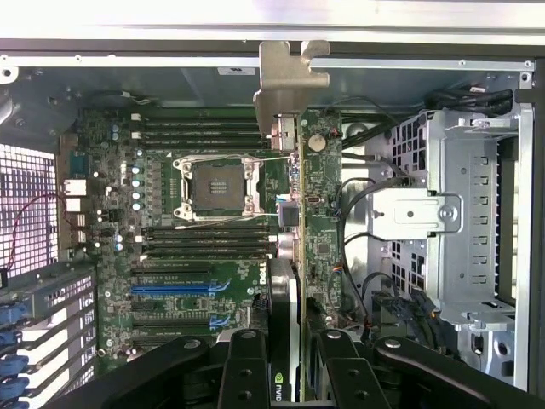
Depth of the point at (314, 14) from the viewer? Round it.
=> 40 cm
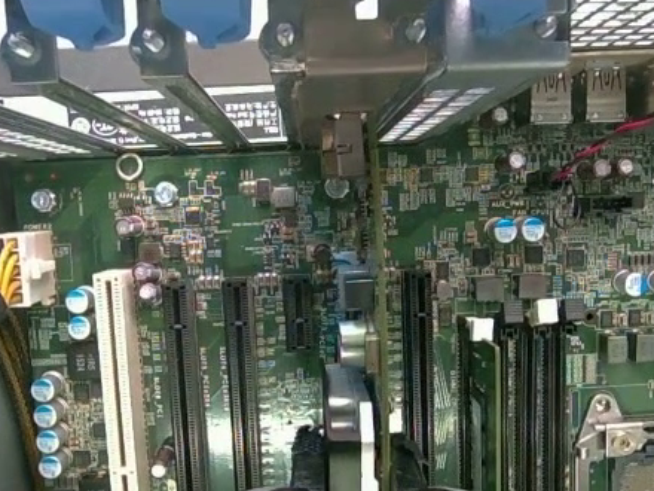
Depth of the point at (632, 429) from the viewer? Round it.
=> 21 cm
